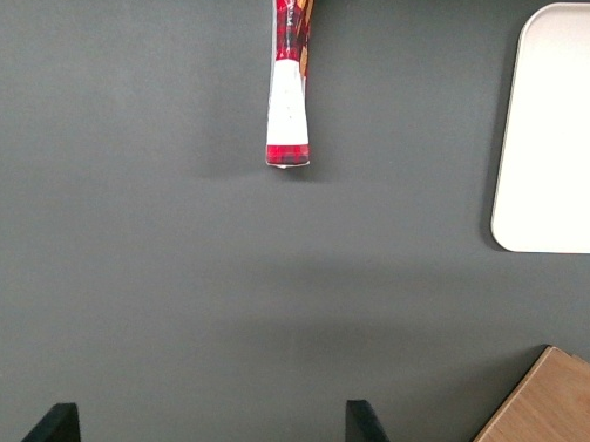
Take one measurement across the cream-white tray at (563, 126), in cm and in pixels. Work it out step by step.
Actual size ≈ 27.0 cm
Edge pixels: (552, 4), (552, 252)
Apparent size = 252 − 4 = 248 px
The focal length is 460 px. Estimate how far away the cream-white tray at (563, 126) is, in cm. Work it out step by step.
Depth = focal length × actual size ÷ apparent size = 460 × 27.0 ÷ 248 = 50.1 cm
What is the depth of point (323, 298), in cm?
55.8
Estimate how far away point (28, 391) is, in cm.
59.4
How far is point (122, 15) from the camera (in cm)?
48.6
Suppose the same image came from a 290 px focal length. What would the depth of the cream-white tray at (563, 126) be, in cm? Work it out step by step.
Depth = focal length × actual size ÷ apparent size = 290 × 27.0 ÷ 248 = 31.6 cm
